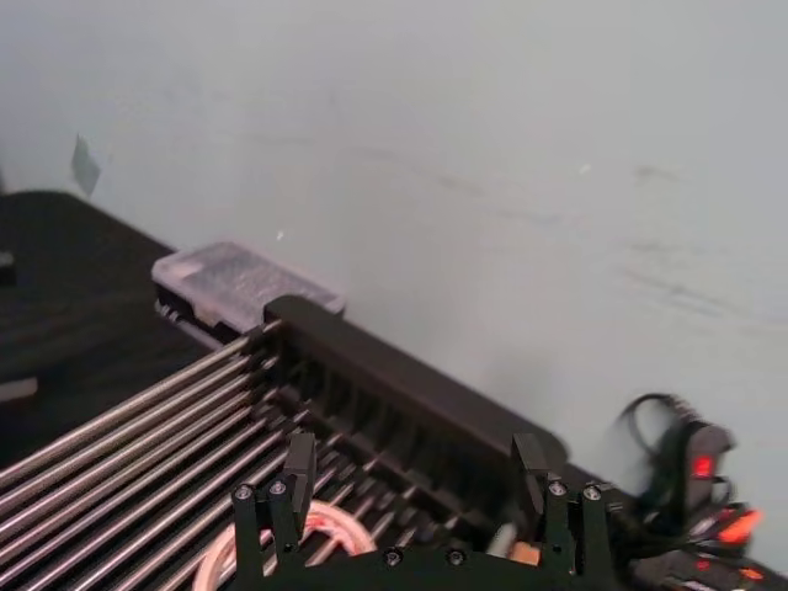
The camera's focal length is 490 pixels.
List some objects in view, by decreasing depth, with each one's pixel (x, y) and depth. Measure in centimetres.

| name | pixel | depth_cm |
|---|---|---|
| clear plastic box | [229, 283] | 42.3 |
| metal roller rack | [132, 498] | 28.2 |
| orange wooden block | [521, 552] | 25.7 |

